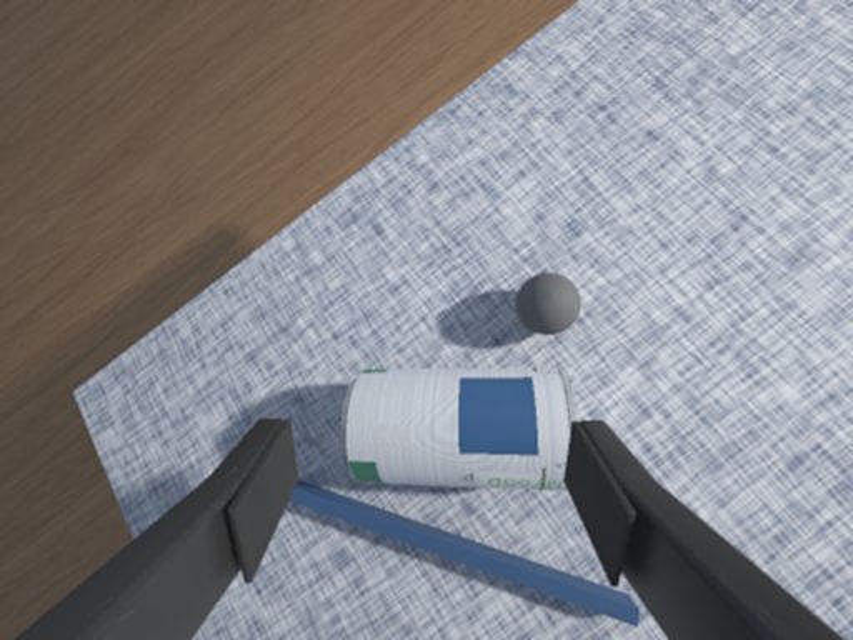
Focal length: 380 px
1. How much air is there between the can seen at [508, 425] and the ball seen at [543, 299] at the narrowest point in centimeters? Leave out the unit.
2
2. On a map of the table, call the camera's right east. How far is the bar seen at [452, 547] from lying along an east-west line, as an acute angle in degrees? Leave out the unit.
15
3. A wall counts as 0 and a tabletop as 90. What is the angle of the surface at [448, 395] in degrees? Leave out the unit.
59
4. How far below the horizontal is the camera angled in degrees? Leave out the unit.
75
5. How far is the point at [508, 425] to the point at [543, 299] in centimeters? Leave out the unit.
8
